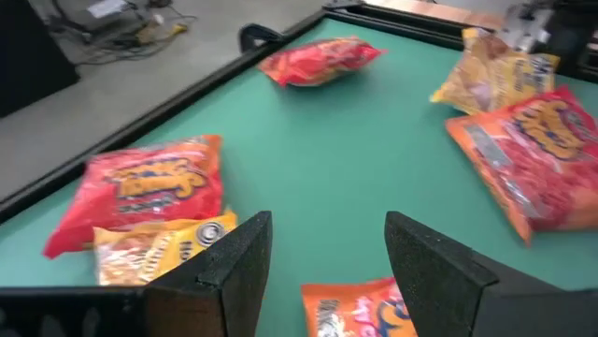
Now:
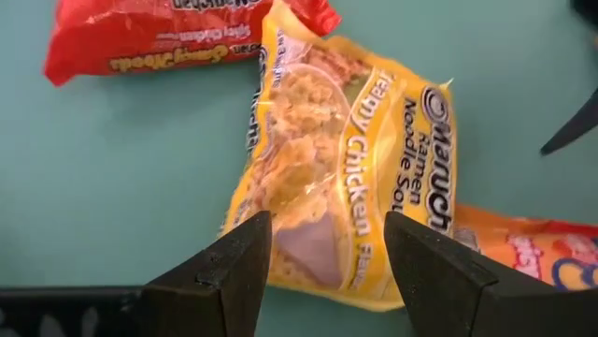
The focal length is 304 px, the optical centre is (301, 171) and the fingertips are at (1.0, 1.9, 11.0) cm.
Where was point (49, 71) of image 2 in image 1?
[46, 252]
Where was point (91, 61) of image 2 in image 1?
[72, 244]
